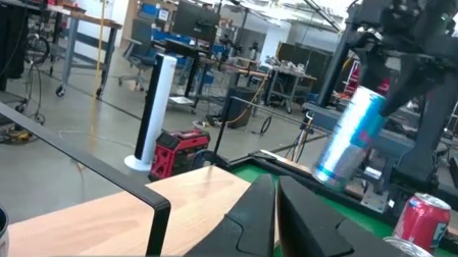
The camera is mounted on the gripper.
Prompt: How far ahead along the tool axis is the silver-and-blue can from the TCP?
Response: The silver-and-blue can is 28.9 cm ahead.

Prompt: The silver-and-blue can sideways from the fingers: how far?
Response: Should be 12.9 cm to the right.

